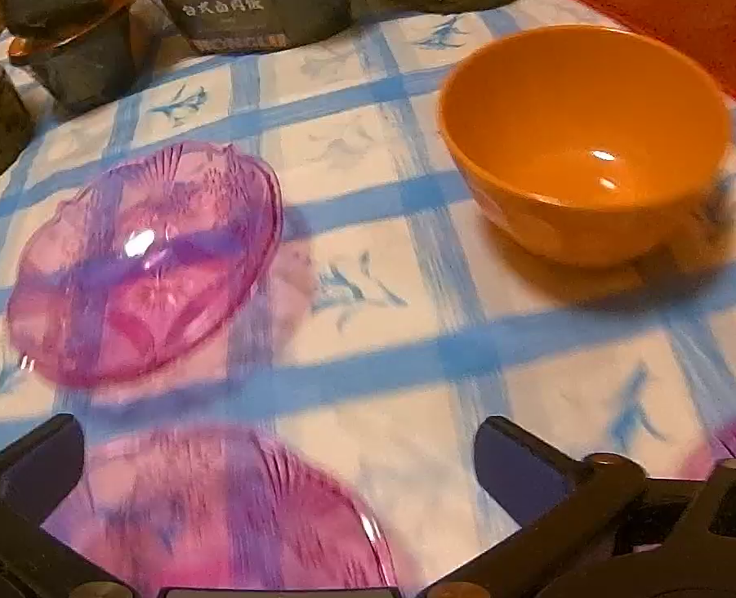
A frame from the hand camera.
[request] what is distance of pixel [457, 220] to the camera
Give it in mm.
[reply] 346
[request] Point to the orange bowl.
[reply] [586, 140]
